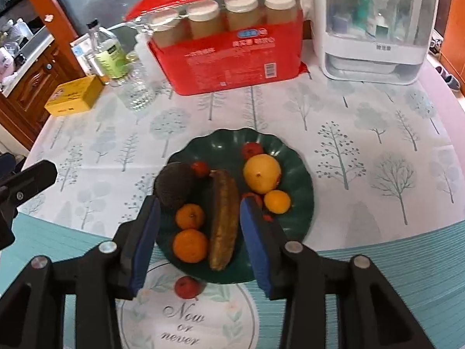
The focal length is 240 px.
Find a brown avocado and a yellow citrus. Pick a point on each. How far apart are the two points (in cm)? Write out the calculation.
Brown avocado: pixel (176, 187), depth ~ 32.4 cm
Yellow citrus: pixel (262, 174), depth ~ 30.7 cm
Difference in the image plane ~ 11.8 cm
Depth difference = 32.4 - 30.7 = 1.7 cm
Total distance = sqrt(difference in the image plane**2 + depth difference**2) = sqrt(11.8**2 + 1.7**2) = 11.9 cm
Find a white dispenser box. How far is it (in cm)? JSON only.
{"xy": [373, 27], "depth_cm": 30.7}
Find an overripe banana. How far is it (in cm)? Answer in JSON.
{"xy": [224, 222], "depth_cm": 28.0}
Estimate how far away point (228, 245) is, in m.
0.271
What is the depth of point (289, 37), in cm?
37.4
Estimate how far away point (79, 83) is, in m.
0.629
